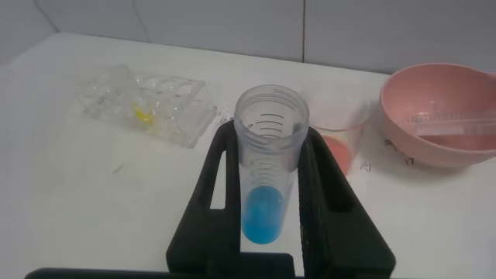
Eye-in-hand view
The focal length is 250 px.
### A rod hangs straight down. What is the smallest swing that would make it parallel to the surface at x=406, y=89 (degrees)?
17

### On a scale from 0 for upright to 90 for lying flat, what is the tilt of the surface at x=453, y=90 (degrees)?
22

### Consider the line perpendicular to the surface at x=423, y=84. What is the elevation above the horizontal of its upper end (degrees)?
17

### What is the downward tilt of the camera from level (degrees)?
50

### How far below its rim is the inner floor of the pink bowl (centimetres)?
6.7

